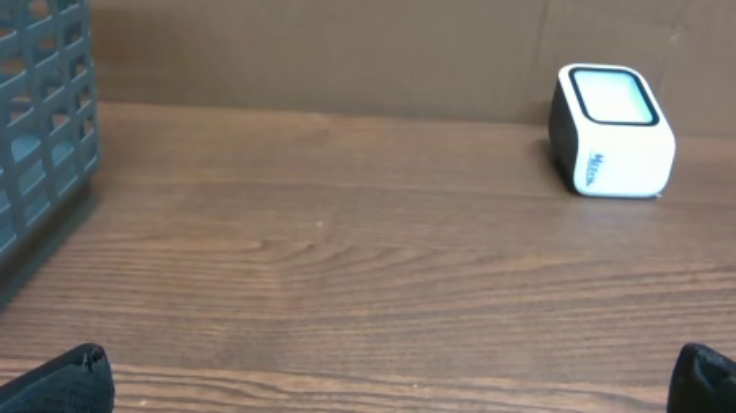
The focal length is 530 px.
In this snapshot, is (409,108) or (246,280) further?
(409,108)

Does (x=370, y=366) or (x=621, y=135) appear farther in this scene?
(x=621, y=135)

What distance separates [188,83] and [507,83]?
0.371m

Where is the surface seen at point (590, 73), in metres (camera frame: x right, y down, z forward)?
(0.215, -0.128, 0.499)

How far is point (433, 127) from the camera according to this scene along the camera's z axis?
58.3 centimetres

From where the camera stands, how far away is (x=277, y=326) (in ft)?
1.072

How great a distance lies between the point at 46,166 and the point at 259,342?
175mm

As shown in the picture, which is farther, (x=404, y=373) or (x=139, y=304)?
(x=139, y=304)

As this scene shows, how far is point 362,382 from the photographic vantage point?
0.960ft

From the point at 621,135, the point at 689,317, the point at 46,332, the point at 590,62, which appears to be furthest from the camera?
the point at 590,62

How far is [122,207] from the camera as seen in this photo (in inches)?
16.91

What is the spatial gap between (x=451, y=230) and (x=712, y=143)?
366 millimetres

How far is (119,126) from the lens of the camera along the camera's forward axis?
558mm

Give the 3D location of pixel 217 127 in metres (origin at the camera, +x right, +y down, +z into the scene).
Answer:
(-0.159, -0.084, 0.562)

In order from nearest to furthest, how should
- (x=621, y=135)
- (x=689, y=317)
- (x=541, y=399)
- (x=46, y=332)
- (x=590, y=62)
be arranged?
(x=541, y=399), (x=46, y=332), (x=689, y=317), (x=621, y=135), (x=590, y=62)

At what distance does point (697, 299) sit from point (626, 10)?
1.097 feet

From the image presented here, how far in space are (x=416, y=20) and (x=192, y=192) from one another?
0.982ft

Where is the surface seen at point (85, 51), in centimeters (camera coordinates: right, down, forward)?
(-19.8, -10.9, 37.0)

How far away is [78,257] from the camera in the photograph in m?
0.374

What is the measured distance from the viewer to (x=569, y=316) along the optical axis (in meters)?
0.341

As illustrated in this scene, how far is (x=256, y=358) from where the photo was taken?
11.98 inches

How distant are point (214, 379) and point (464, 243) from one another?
20.5 centimetres

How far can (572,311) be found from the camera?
1.130 ft
